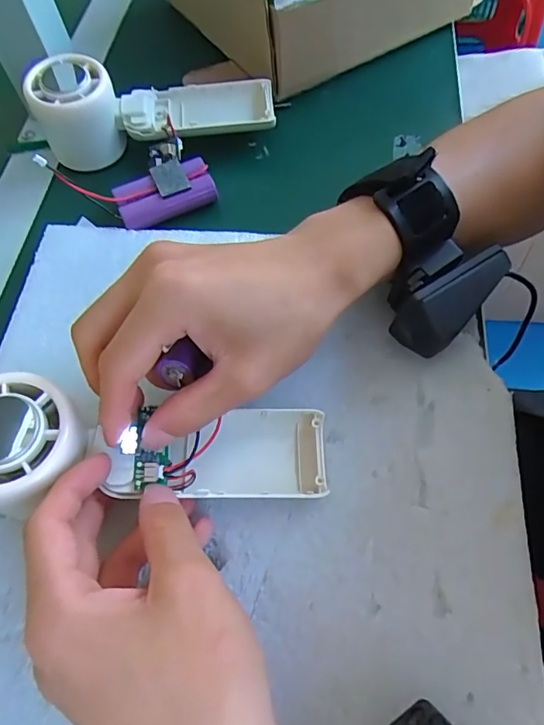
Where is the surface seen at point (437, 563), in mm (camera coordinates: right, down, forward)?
(73, 88, 216)

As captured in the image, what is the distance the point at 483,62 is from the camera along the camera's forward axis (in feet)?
3.36

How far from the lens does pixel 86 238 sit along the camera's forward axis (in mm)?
318

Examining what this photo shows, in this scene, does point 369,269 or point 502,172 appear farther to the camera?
point 502,172

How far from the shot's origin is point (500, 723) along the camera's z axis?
0.623 ft

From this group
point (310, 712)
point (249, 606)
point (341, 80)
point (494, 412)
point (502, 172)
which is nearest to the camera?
point (310, 712)

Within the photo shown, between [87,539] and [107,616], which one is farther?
[87,539]

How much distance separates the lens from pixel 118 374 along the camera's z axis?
19.2 centimetres

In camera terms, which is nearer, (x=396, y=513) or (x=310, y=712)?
(x=310, y=712)

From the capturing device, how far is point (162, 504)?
0.20m

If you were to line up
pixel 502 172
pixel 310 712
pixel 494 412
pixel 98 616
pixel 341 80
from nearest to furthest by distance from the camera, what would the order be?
pixel 98 616 < pixel 310 712 < pixel 494 412 < pixel 502 172 < pixel 341 80

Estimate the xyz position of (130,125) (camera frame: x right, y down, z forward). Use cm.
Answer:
(-9.9, -16.6, 34.4)

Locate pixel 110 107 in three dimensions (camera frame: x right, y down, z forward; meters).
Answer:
(-0.112, -0.177, 0.340)

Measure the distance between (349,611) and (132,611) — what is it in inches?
3.85

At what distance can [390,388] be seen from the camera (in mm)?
258

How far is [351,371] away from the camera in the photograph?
0.871 ft

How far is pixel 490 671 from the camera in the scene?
7.75 inches

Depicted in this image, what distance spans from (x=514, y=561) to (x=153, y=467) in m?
0.16

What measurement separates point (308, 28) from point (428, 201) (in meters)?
0.20

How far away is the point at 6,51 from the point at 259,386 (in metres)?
0.33

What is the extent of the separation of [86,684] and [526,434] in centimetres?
40.4

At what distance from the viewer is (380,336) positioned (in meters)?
0.27

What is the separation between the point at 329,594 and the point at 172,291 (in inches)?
5.76
